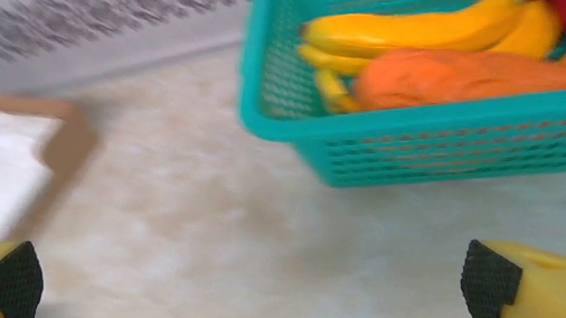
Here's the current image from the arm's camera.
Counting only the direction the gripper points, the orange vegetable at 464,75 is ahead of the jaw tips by 17 centimetres.
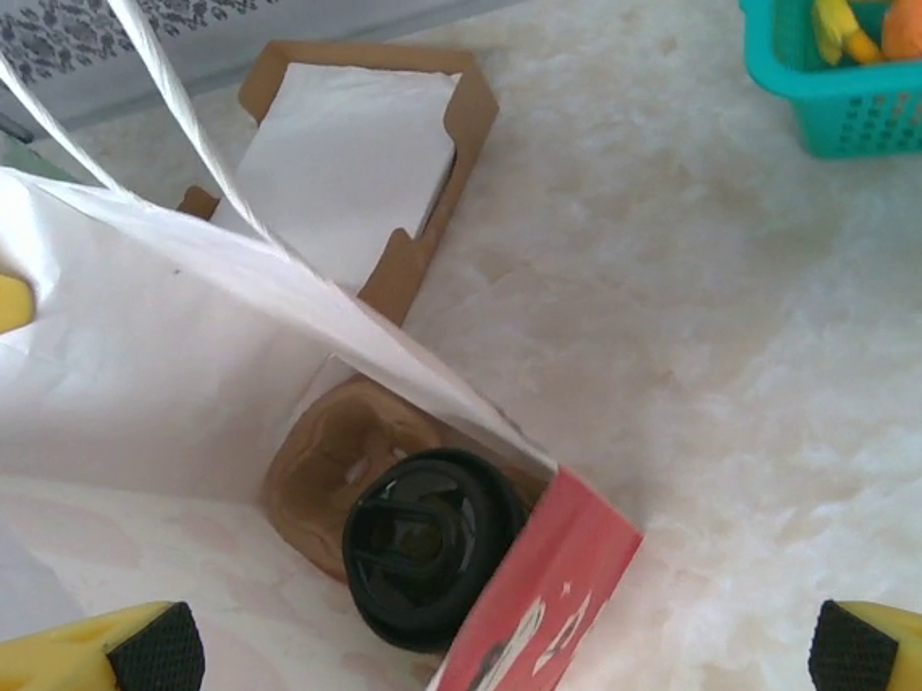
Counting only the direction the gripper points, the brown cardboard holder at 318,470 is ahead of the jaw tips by 26 centimetres.
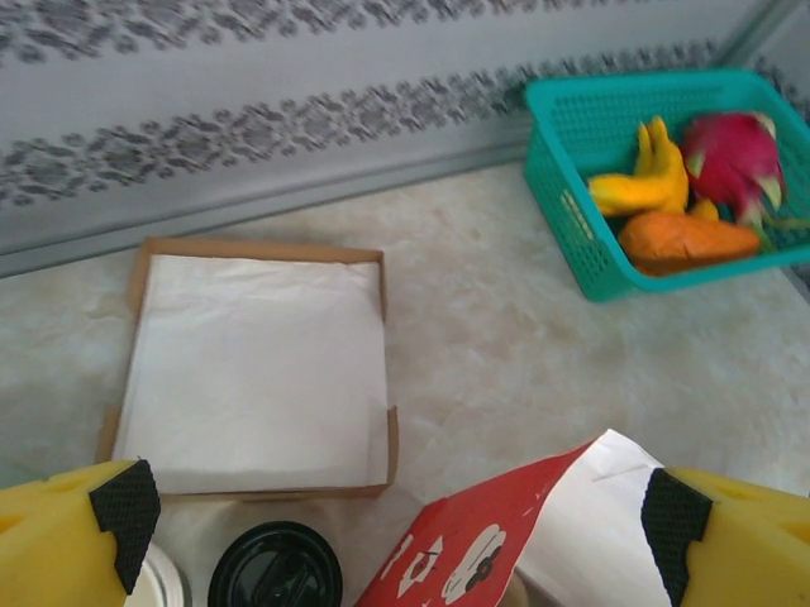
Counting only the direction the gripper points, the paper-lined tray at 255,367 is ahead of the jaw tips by 28 centimetres.
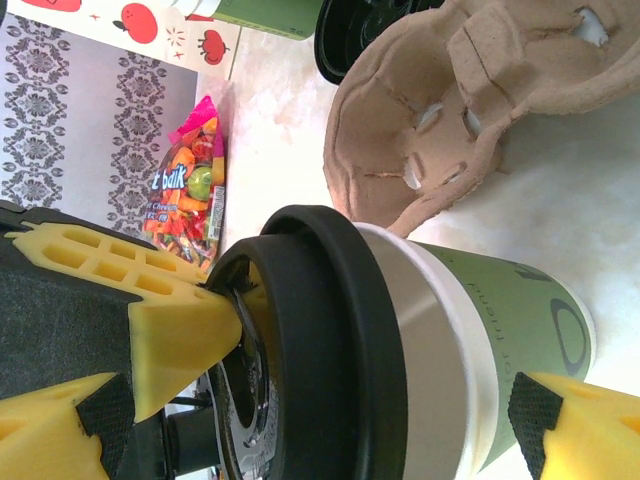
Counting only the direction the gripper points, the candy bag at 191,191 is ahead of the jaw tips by 39 centimetres.
